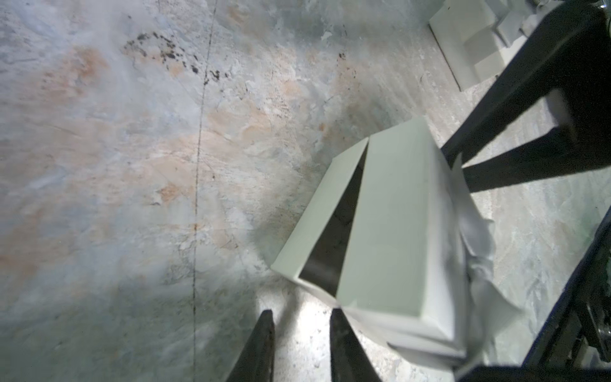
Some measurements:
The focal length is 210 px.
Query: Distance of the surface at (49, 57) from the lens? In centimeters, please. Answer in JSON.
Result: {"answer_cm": 8.8}
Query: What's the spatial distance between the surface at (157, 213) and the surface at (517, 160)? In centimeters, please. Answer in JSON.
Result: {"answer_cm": 17.8}
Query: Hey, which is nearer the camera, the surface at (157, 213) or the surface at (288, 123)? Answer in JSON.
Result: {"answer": "surface at (157, 213)"}
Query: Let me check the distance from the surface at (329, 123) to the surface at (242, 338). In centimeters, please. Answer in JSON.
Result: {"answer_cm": 12.2}
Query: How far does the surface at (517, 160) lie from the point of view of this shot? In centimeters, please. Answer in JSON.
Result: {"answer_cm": 11.1}
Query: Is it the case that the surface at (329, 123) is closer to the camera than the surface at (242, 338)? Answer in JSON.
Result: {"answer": false}
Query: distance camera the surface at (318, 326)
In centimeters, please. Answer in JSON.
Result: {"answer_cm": 11.5}
